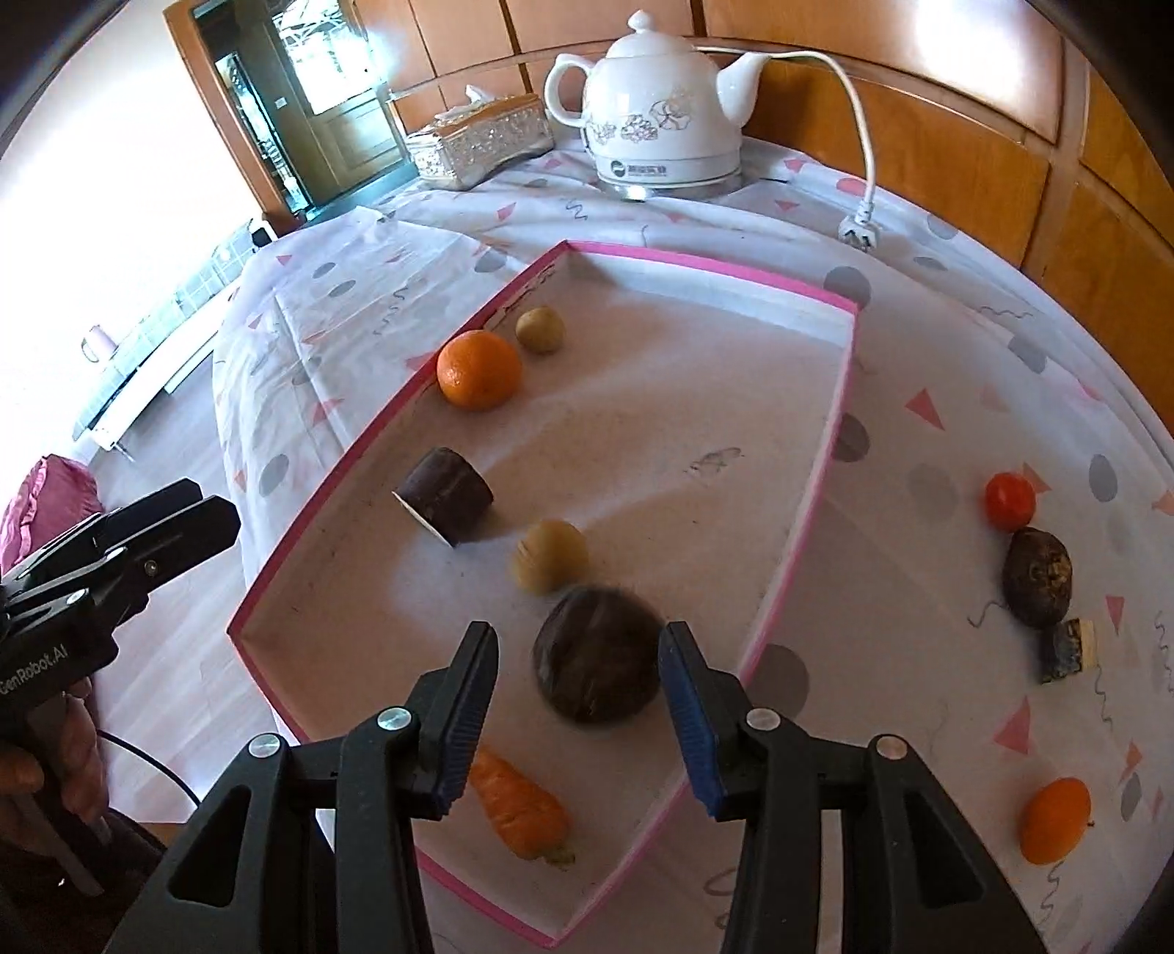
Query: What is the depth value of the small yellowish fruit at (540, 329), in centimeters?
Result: About 22 cm
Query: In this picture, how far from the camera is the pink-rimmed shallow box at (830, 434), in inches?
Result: About 6 in
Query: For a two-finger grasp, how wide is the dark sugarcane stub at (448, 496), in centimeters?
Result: About 3 cm
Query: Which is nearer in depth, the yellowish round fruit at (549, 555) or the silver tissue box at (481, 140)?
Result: The yellowish round fruit
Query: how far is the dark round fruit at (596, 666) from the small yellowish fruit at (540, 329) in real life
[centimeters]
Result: About 17 cm
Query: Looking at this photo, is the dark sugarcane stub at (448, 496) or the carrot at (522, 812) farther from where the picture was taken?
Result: The dark sugarcane stub
